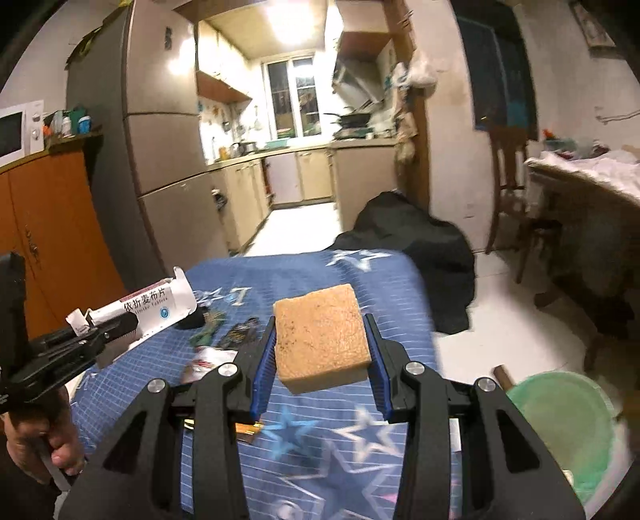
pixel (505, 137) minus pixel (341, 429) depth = 36.1 inches
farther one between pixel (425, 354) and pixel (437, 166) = pixel (437, 166)
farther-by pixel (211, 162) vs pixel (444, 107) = 51.4 inches
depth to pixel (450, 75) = 40.4 inches
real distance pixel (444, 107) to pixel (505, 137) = 19.7 inches
